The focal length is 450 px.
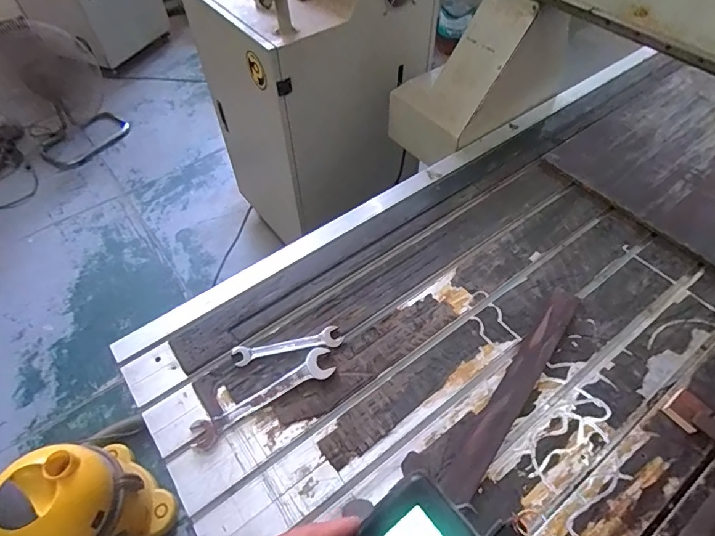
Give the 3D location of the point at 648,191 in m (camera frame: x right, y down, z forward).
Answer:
(0.650, -0.172, 1.002)

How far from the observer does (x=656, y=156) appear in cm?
106.9

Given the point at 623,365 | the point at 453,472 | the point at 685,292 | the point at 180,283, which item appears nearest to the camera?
the point at 453,472

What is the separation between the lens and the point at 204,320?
2.755 feet

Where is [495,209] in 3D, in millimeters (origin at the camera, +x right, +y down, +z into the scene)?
(310, -132, 1002)

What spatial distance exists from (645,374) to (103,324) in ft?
5.722

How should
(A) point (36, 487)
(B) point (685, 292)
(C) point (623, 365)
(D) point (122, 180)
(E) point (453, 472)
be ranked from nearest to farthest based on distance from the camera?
(E) point (453, 472)
(C) point (623, 365)
(B) point (685, 292)
(A) point (36, 487)
(D) point (122, 180)

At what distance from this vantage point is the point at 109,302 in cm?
179.0

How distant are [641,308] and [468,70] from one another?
683 millimetres

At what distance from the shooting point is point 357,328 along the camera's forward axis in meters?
0.828

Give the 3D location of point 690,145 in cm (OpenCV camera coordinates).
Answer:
(81.2, -30.0, 109.1)

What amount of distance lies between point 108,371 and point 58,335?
0.975ft

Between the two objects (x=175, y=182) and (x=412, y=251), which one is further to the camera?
(x=175, y=182)

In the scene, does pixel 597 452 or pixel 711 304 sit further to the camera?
pixel 711 304

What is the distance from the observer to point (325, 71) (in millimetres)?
1221

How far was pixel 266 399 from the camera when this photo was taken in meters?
0.741

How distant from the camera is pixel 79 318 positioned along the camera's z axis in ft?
5.732

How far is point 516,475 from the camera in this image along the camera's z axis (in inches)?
26.32

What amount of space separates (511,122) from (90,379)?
5.241 feet

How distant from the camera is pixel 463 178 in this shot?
1067mm

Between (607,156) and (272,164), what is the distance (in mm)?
1234

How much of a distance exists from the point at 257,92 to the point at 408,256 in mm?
952

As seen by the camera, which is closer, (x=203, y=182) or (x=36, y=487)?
(x=36, y=487)
